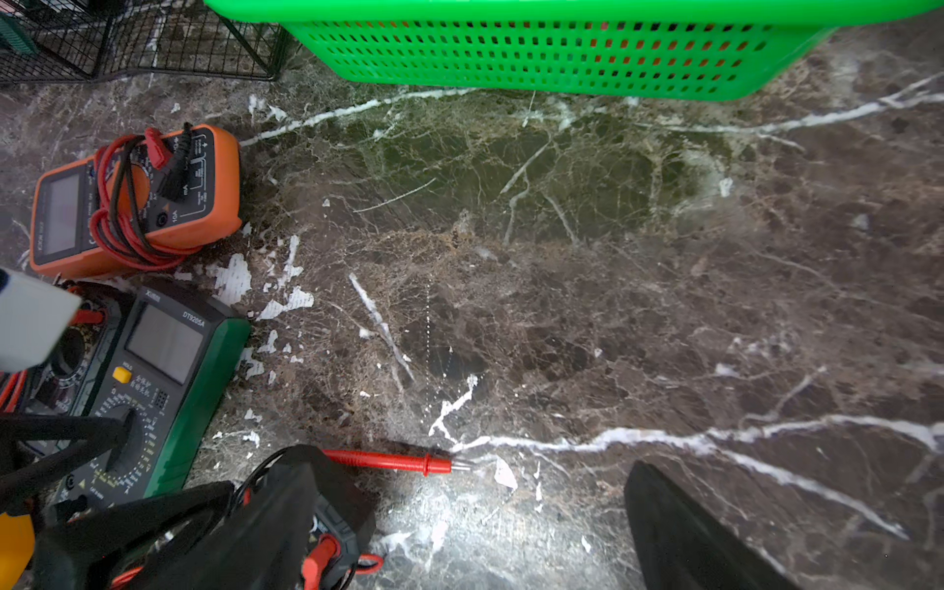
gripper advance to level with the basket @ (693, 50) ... 13.3 cm
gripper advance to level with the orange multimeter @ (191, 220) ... 16.0 cm
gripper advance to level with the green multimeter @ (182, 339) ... 13.2 cm
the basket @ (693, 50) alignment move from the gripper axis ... 10.9 cm right, 11.6 cm up
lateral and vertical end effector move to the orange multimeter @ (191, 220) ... 19.1 cm left, 3.0 cm up
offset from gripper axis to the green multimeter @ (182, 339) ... 20.4 cm left, 4.2 cm down
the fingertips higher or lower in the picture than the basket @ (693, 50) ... lower
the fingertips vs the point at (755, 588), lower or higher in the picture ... higher
